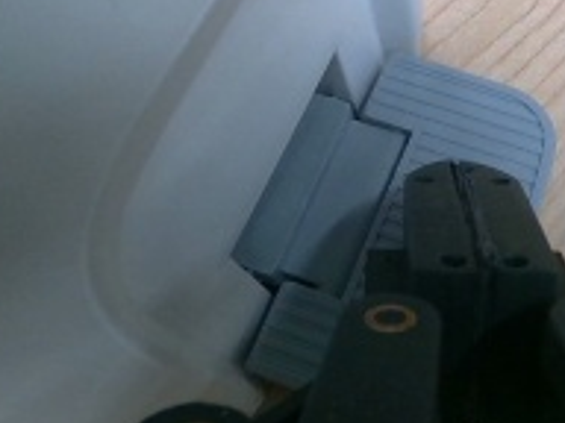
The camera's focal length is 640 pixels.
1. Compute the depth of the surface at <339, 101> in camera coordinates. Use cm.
about 12 centimeters
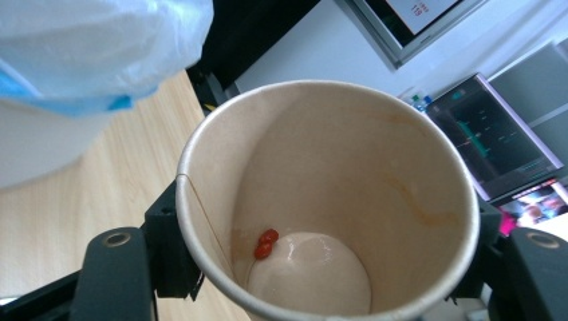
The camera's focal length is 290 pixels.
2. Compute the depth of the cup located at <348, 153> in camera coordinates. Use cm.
about 12 centimeters
